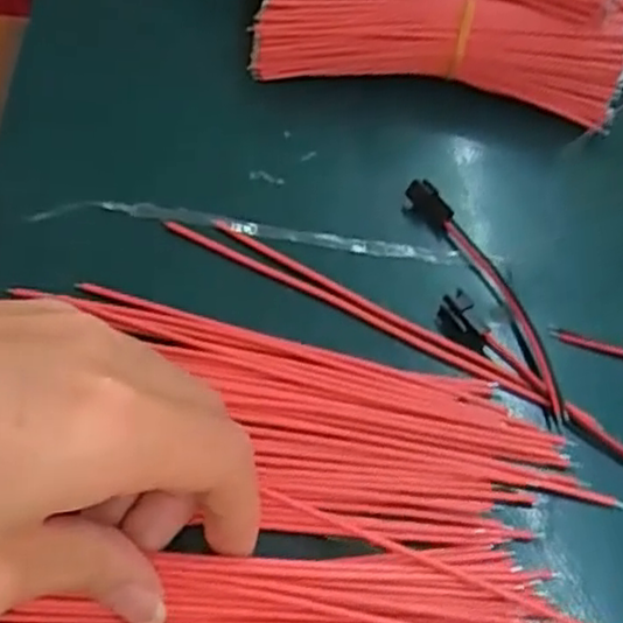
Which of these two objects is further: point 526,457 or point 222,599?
point 526,457

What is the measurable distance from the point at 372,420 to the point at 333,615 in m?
0.059

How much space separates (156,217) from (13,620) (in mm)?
139

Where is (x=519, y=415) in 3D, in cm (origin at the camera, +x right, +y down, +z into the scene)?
(6.4, 3.2, 26.1)

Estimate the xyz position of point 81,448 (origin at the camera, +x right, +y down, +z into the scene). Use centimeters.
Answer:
(-4.4, 2.6, 16.5)

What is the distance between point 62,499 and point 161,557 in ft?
0.182

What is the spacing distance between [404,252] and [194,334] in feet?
0.261

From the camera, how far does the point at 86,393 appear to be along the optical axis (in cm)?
16.9

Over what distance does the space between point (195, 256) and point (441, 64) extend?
12.6cm

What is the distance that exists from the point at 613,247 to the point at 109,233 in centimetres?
18.2

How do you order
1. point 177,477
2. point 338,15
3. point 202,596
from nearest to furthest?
1. point 177,477
2. point 202,596
3. point 338,15

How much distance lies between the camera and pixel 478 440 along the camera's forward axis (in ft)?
0.840

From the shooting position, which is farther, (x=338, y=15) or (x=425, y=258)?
(x=338, y=15)

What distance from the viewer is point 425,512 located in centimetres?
24.3

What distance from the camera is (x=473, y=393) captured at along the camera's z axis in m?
0.264

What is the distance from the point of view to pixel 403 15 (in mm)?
337

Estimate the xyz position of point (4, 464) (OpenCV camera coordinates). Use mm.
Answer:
(-58, 29, 161)

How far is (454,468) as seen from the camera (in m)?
0.251

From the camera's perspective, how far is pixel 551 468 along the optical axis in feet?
0.831

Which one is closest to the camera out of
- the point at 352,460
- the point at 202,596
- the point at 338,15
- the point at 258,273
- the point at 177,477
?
the point at 177,477

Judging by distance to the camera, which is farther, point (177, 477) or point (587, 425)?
point (587, 425)

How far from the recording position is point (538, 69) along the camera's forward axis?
13.07 inches

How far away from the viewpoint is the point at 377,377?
0.868 feet
